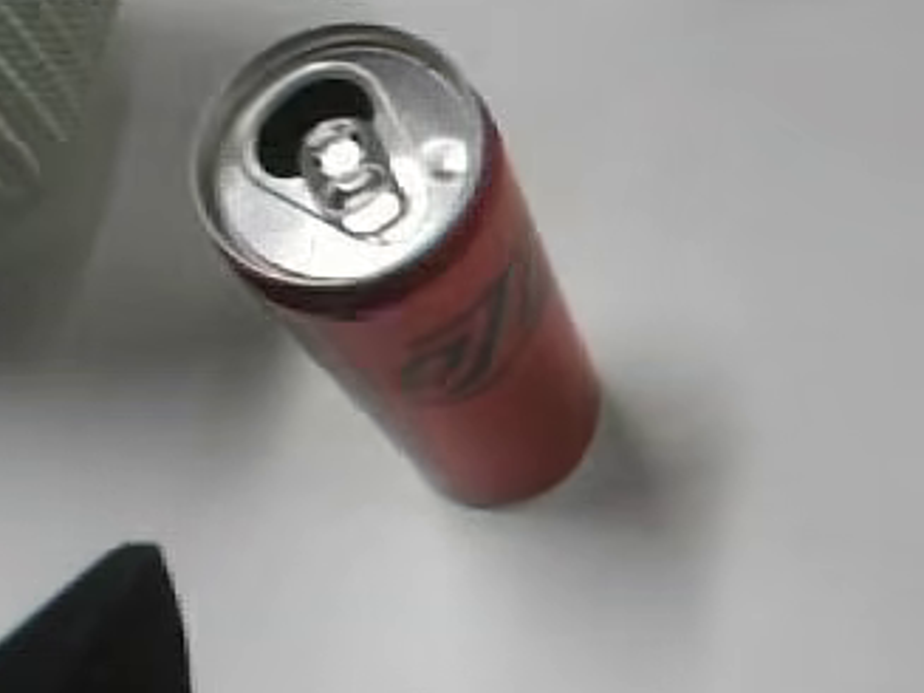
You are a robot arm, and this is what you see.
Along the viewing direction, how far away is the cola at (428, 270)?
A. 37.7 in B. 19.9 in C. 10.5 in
C.
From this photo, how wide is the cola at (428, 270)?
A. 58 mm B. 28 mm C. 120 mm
A.
